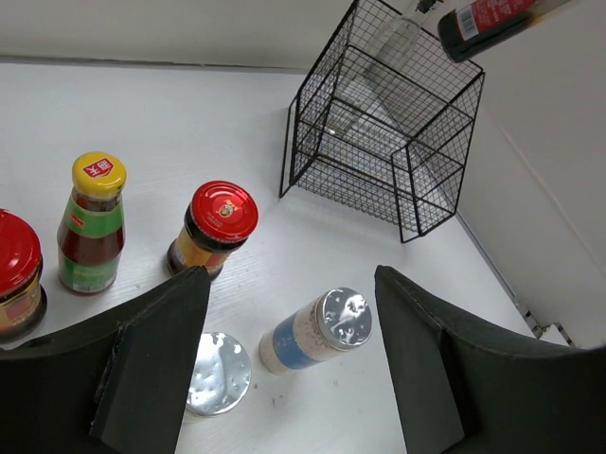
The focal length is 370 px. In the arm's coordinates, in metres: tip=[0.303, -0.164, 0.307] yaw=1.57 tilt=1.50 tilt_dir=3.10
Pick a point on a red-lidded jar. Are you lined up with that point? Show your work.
Red-lidded jar: at (22, 292)
Where the gripper would land if lowered straight down: (161, 399)
Error right in the image ≈ -0.125 m
Error up in the image ≈ 0.044 m
Image right, in the arm's axes = (cos(yaw), sin(yaw)) = (cos(1.57), sin(1.57)) = (0.001, 1.000)
Image up, in the arm's axes = (-sin(yaw), cos(yaw)) = (-1.000, 0.001)
Move = error right × image right + error up × image up = -0.125 × (0.001, 1.000) + 0.044 × (-1.000, 0.001) = (-0.044, -0.125) m
Goal = tip + move = (0.303, -0.164) + (-0.044, -0.125) = (0.259, -0.289) m
Length of the move = √((-0.044)² + (-0.125)²) = 0.133 m
Lined up (within 0.02 m)? 0.133 ≥ 0.02, so no
